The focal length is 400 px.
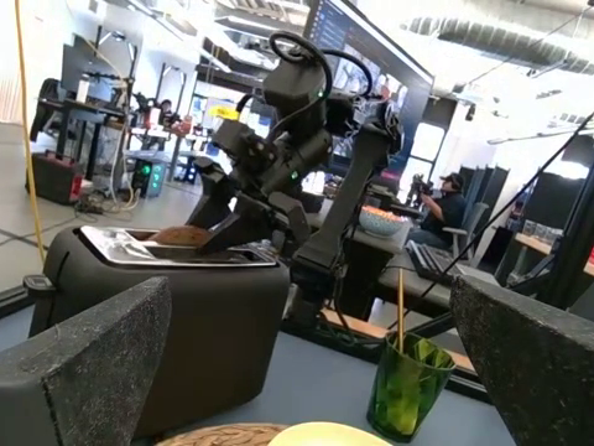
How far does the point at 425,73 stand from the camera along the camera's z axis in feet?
4.576

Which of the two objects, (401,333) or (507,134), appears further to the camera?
(507,134)

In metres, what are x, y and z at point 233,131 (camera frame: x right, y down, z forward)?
(-0.066, -0.093, 0.408)

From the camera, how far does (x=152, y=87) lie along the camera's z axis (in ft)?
15.744

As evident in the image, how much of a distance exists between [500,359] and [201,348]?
13.10 inches

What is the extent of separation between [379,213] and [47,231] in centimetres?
270.6

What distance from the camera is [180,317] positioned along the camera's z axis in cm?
34.8

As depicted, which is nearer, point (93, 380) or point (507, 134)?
point (93, 380)

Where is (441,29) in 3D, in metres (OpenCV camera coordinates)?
(1.338, -1.805, 3.802)

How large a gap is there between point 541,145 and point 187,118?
409.8 centimetres

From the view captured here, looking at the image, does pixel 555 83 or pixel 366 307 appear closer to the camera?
pixel 366 307

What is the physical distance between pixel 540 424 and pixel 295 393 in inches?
19.07

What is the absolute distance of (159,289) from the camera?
0.096 m

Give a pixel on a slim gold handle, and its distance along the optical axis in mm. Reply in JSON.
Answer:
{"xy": [401, 311], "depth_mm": 541}

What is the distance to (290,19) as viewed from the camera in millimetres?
4660

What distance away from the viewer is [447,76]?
187.76 inches

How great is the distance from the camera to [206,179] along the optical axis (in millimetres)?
463

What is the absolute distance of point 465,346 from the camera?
101 millimetres
